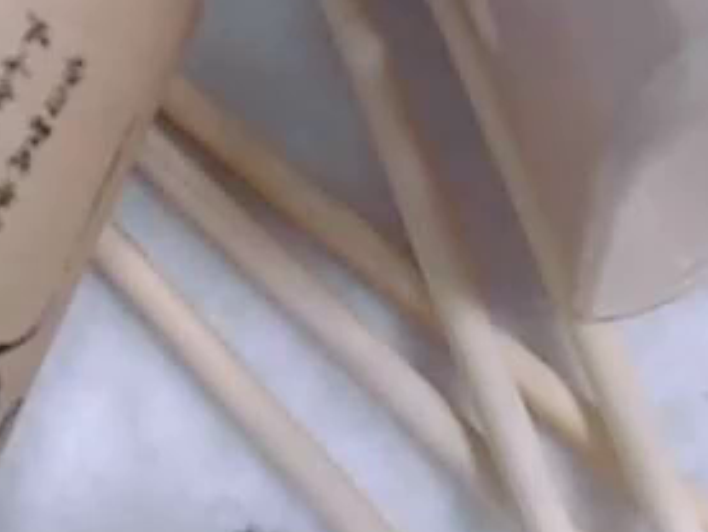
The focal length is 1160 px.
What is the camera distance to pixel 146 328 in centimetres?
13.7

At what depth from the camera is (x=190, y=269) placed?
5.40 inches

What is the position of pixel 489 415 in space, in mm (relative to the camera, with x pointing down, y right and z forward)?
(17, 15, 131)

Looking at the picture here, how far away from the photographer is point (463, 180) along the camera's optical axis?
138mm

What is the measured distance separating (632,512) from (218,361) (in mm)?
50

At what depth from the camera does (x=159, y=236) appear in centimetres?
13.8

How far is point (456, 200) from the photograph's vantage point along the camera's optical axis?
0.450 feet

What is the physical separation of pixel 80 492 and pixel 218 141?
4.4 cm

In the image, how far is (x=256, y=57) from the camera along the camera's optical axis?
14.2cm

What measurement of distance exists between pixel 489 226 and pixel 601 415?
2.5 cm

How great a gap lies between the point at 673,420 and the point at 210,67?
0.068 meters

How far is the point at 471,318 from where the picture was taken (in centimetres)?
13.2

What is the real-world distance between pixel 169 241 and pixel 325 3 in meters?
0.033

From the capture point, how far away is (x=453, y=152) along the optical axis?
0.138 metres

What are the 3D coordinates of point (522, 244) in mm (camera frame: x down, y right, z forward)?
(-2, 19, 136)

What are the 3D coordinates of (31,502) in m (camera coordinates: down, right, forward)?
(0.028, -0.038, 0.133)

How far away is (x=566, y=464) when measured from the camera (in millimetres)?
132
